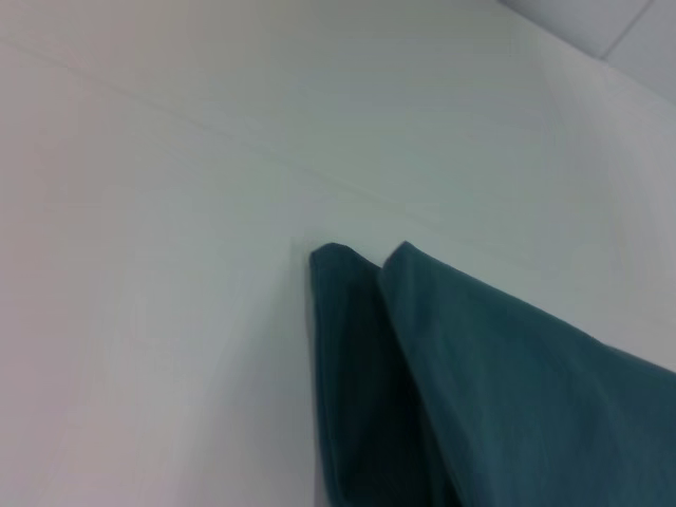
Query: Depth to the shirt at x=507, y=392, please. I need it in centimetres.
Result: 32.0 centimetres
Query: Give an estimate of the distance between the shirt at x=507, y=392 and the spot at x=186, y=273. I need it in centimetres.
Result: 16.7 centimetres
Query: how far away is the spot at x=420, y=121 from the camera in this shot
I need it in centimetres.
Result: 50.1 centimetres
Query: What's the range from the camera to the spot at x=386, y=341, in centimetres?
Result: 31.0 centimetres
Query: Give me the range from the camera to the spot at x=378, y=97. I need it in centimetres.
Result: 49.1 centimetres
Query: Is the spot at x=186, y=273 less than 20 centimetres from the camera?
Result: No
